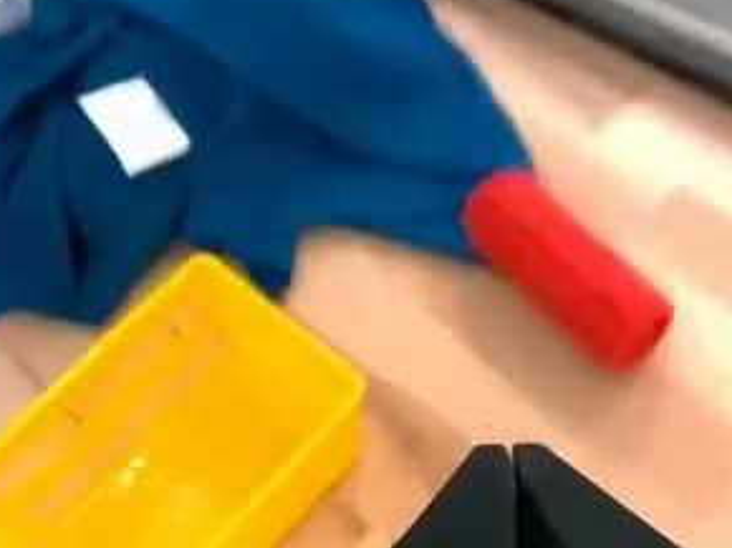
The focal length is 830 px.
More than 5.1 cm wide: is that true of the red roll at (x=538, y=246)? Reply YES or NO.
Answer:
NO
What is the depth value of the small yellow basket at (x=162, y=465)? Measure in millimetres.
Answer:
387 mm
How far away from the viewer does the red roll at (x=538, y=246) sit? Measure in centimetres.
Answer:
36.3 cm
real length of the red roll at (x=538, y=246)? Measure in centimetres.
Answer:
10.9 cm
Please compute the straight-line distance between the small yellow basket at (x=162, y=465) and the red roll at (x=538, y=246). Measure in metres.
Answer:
0.202 m
